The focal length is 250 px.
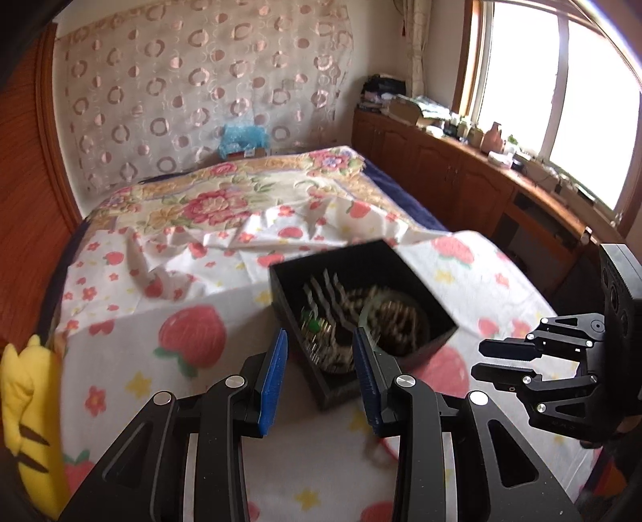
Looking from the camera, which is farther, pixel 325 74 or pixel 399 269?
pixel 325 74

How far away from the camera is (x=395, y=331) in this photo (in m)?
0.217

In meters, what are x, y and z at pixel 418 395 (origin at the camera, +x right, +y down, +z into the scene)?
(0.029, 0.037, 0.063)

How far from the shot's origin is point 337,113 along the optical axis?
1786 mm

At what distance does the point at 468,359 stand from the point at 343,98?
7.108ft

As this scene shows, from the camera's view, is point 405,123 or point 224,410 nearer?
point 224,410

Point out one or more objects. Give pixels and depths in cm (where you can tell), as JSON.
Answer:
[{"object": "floral quilt", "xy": [224, 196], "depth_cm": 95.5}, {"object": "yellow plush toy", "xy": [29, 408]}, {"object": "silver comb-like hairpiece", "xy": [325, 288], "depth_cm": 24.6}, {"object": "black open box", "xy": [400, 276], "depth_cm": 24.2}, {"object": "pale green bangle", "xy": [374, 305]}]

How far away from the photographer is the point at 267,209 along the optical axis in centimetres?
86.5

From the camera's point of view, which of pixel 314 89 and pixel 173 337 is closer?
pixel 173 337

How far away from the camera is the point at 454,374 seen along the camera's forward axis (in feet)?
0.682

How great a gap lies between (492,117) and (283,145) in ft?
5.603

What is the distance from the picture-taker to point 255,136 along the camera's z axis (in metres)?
1.637

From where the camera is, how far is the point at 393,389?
0.070 meters

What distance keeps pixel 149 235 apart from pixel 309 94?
162.0 cm

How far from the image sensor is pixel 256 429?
0.063m

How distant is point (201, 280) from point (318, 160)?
94.7cm

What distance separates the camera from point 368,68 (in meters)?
1.561

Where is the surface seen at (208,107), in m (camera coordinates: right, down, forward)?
(-0.822, -1.212, 1.371)
